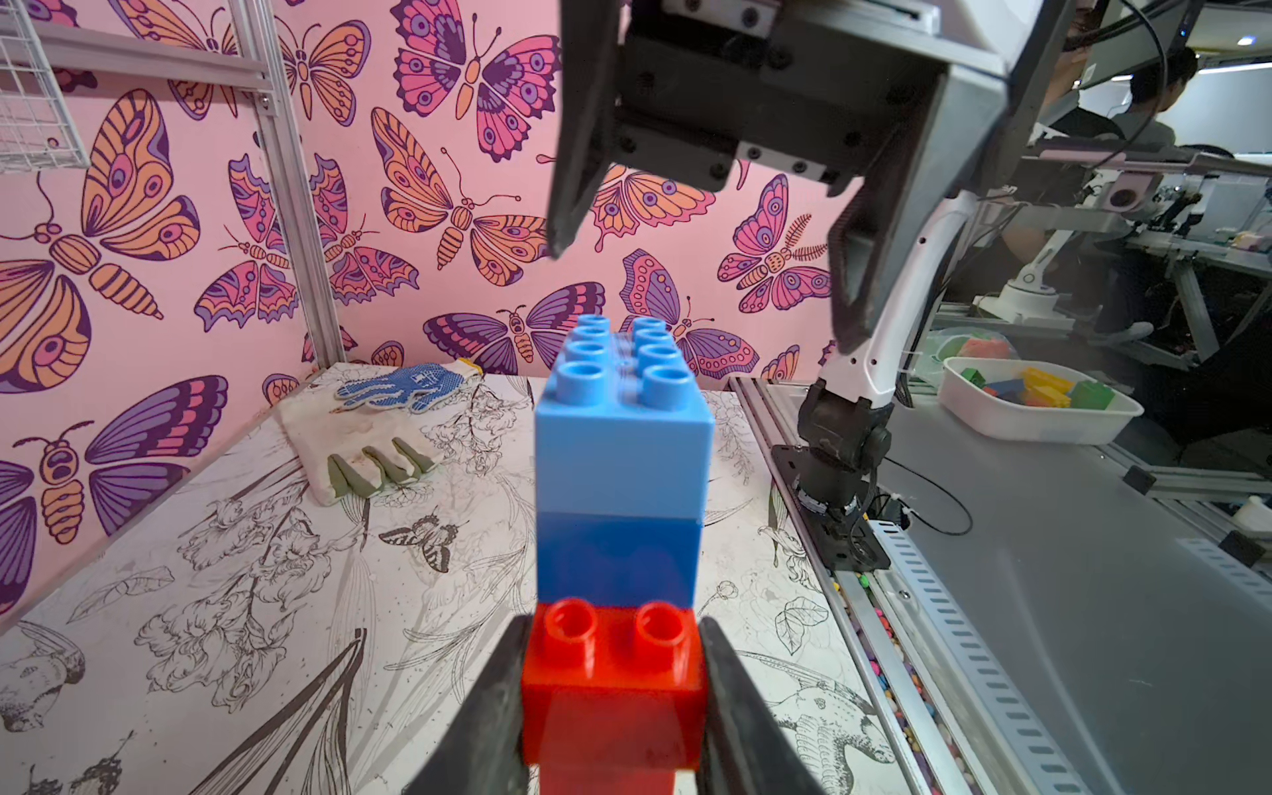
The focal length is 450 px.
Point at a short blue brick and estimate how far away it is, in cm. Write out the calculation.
Position in the image: (625, 428)
Edges: (536, 461), (709, 464)
Span in pixels = sqrt((709 - 536)^2 + (464 - 461)^2) = 173 px
Actual span: about 3.2 cm
Depth = focal length * actual span / span in pixels = 450 * 3.2 / 173 = 8.3 cm
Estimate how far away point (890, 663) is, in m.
0.39
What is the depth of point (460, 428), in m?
0.64
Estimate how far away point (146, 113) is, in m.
0.48
